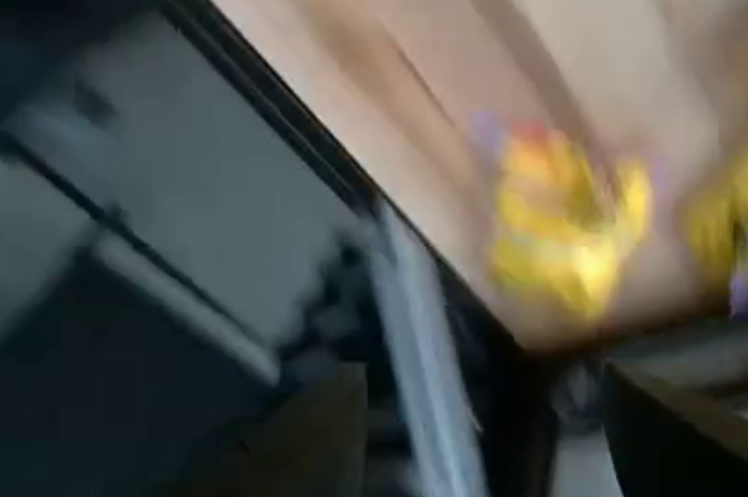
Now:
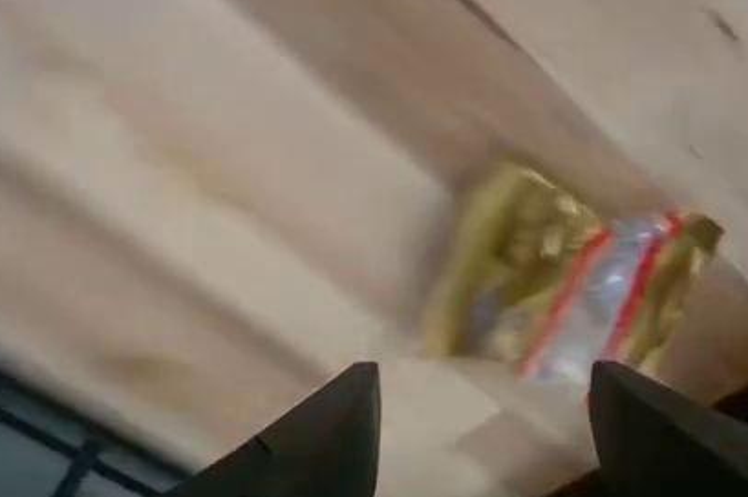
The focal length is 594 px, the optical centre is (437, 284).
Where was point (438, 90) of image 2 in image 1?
out of view
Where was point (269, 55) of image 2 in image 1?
out of view
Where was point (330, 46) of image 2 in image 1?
out of view
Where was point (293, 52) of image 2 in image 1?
out of view
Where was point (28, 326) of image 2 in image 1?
out of view
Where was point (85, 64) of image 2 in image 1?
out of view
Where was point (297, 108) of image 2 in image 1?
out of view
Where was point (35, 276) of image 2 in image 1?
out of view
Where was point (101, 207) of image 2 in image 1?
out of view
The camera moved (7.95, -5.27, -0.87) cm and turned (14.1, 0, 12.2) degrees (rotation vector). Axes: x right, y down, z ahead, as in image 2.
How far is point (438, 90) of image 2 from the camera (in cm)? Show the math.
In image 1: out of view, so can't triangulate
Depth ≈ 16.5 cm
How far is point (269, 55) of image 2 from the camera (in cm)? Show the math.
In image 1: out of view, so can't triangulate
Depth ≈ 16.2 cm
